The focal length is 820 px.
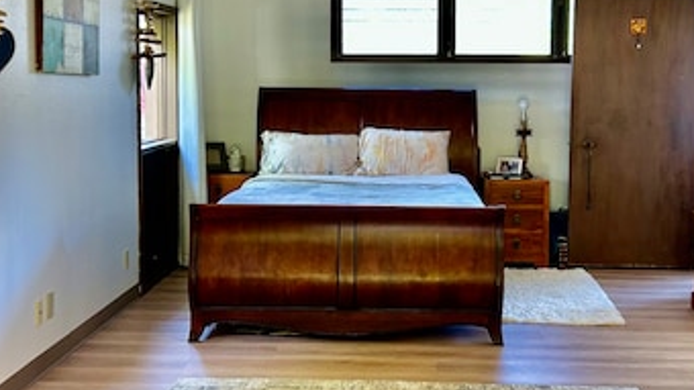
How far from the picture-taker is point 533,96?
6.35 metres

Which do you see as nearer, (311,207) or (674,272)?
(311,207)

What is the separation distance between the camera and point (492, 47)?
6.22m

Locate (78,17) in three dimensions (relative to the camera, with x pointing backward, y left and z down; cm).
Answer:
(-415, 135, -90)

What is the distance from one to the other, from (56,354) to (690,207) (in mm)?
4352

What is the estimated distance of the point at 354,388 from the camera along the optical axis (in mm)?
3633

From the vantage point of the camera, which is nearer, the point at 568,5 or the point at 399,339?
the point at 399,339

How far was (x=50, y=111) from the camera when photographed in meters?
3.90

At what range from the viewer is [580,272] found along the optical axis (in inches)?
227

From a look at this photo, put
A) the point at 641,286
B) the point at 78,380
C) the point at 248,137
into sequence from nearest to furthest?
the point at 78,380
the point at 641,286
the point at 248,137

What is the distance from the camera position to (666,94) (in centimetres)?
582

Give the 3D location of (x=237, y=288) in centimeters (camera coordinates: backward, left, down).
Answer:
(-430, 56, 48)

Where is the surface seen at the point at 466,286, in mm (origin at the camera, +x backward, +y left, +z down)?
(-4219, -617, 470)

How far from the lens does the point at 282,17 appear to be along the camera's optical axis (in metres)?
6.41

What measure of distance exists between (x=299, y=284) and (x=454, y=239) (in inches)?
32.7

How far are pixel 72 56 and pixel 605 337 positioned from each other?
122 inches

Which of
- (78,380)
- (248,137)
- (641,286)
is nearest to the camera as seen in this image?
(78,380)

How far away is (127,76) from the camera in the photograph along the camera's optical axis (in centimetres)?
496

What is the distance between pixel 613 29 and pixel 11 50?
165 inches

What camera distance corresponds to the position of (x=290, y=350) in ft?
13.7

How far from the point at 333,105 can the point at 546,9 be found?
180 centimetres

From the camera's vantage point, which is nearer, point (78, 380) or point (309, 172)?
point (78, 380)

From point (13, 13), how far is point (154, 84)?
7.34ft
